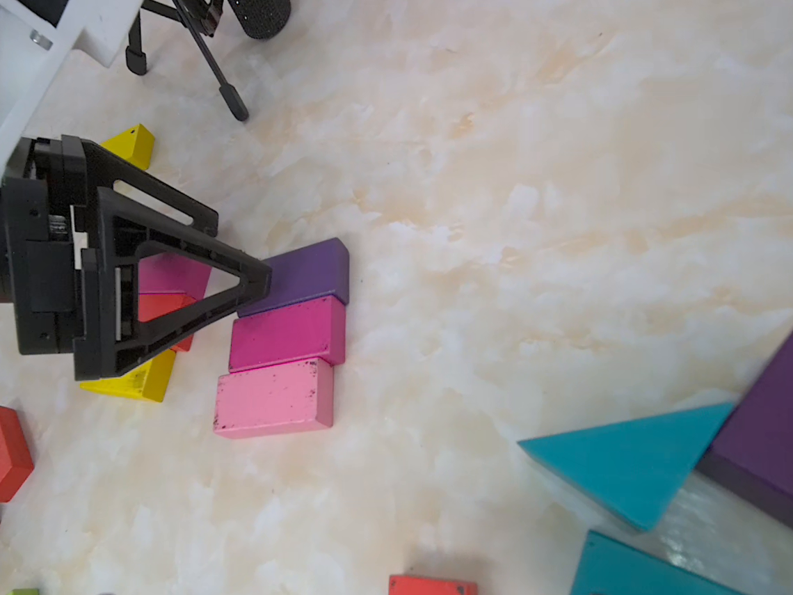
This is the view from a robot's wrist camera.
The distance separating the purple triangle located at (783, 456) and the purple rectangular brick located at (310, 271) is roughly 7 inches.
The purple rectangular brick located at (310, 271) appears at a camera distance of 9 inches.
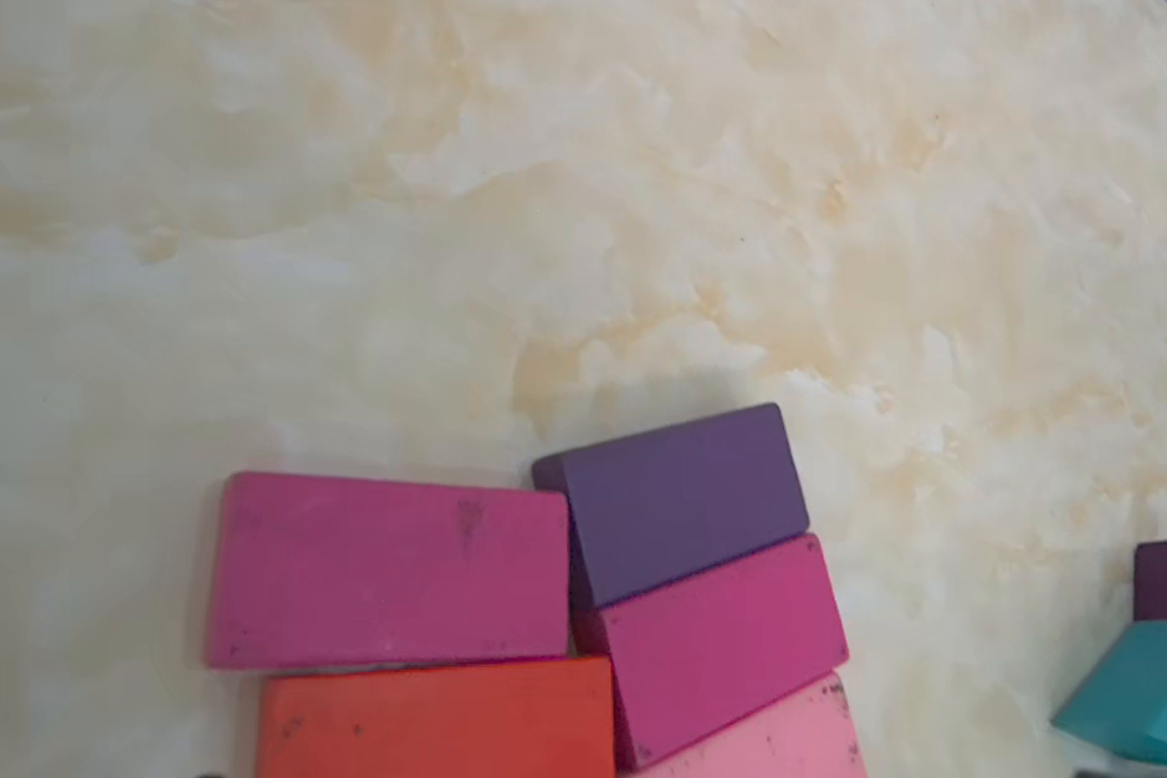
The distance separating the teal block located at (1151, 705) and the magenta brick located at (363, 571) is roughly 8 inches.
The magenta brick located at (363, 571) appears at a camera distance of 6 inches.
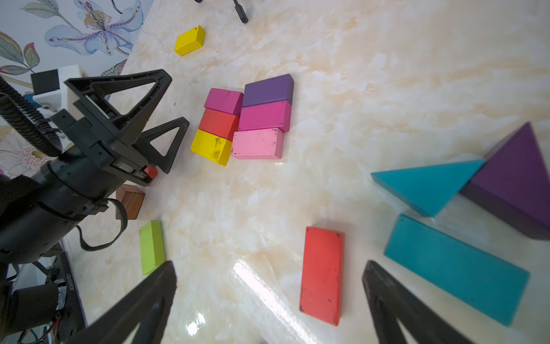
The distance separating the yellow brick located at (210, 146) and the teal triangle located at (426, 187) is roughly 9 inches.
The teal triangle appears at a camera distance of 5 inches.
